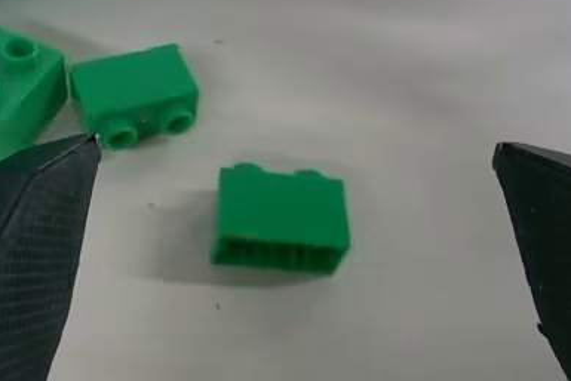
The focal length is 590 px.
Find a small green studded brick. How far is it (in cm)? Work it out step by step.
Position in the image: (137, 97)
Edge pixels: (79, 111), (194, 83)
Size in the image = √((194 - 79)² + (111 - 83)²) = 118 px
True size ≈ 3.0 cm
Distance from the camera = focal length · true size / size in the image = 590 · 3.0 / 118 = 15.0 cm
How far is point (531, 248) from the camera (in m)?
0.09
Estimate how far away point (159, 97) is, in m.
0.15
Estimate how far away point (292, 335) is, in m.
0.13
